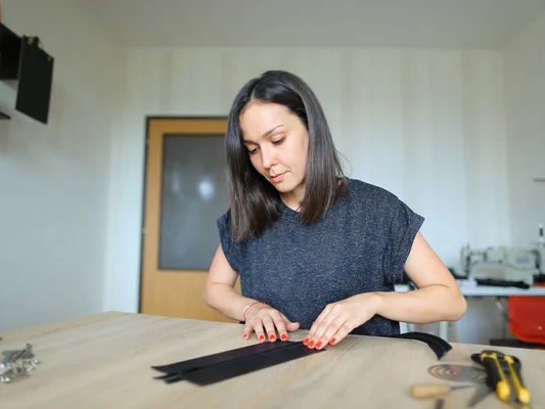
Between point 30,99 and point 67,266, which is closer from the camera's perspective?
point 30,99

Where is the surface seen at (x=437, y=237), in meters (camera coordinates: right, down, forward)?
(1.43, 0.29, 3.51)

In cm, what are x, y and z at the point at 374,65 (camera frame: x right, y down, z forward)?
(93, -126, 367)

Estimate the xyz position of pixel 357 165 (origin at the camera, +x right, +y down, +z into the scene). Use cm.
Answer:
(76, -35, 362)

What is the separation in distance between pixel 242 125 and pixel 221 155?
258 cm

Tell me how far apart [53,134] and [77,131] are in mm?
346

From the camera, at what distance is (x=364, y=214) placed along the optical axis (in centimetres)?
111

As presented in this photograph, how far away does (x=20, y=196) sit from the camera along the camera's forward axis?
2402 millimetres

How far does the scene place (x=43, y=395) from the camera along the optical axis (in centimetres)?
53

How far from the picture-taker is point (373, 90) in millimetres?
3657

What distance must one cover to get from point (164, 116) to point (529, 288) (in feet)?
10.4

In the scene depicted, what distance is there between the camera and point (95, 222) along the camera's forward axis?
3.38 meters

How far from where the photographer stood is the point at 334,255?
3.61 ft

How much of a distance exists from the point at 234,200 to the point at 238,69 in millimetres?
2806

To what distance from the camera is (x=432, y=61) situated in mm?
3646

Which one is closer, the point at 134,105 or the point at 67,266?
the point at 67,266

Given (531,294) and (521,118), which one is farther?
(521,118)

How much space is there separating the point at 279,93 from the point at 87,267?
2755 millimetres

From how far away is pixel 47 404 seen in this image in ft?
1.64

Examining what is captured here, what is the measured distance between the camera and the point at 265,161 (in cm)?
105

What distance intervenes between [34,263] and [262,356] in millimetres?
2366

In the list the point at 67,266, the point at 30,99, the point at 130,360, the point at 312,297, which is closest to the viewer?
the point at 130,360

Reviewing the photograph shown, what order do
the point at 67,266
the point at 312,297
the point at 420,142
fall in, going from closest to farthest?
the point at 312,297 < the point at 67,266 < the point at 420,142
